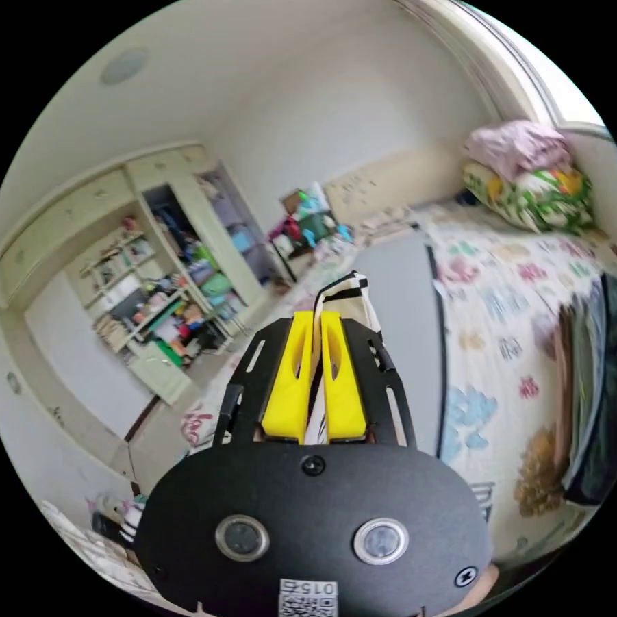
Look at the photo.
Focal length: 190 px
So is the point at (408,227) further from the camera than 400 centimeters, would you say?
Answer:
no
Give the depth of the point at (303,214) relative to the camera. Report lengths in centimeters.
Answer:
242.0 centimeters
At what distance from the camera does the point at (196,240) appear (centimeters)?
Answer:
277.1 centimeters
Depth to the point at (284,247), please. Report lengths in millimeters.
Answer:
2754 millimeters
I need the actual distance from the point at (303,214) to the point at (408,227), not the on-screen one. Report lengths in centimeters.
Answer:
142.4 centimeters
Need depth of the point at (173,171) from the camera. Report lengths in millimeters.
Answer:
2248 millimeters
